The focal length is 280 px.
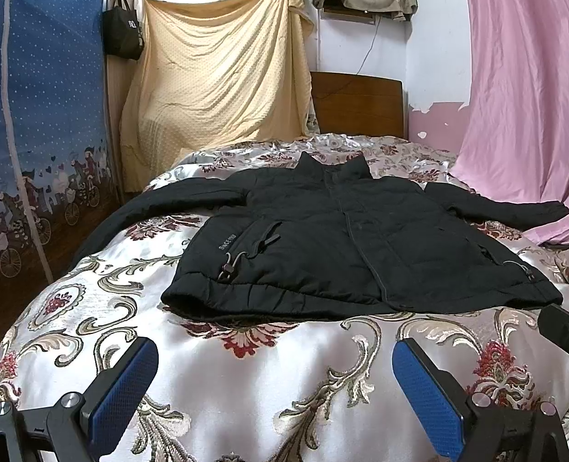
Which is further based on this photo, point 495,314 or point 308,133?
point 308,133

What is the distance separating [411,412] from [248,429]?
0.100 metres

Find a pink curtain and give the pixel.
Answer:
(545, 100)

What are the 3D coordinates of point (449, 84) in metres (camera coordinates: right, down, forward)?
(1.014, -0.931, 1.353)

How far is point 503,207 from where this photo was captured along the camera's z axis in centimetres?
60.4

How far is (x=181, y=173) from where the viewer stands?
0.815m

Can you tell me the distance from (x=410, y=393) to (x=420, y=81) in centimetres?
221.6

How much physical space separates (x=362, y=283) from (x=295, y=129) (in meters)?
1.705

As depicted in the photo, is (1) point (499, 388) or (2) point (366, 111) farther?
(2) point (366, 111)

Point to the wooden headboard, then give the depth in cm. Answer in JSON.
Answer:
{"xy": [357, 105], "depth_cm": 190.1}

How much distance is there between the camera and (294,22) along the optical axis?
63.47 inches

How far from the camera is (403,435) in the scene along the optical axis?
0.403 feet

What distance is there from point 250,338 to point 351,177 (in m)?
0.675

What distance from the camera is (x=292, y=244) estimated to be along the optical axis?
367mm

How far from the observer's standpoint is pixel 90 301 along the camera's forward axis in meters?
0.224

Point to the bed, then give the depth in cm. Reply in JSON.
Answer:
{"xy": [261, 380], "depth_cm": 15.6}

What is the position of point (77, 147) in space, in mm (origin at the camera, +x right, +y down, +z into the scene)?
(-828, -367, 884)

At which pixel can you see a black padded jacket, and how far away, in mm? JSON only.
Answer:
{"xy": [348, 242], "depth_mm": 441}

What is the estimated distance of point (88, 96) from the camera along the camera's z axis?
3.046 feet

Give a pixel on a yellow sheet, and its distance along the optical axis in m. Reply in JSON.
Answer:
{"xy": [216, 78], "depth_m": 1.490}

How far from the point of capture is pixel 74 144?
34.10 inches

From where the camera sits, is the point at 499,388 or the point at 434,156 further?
the point at 434,156
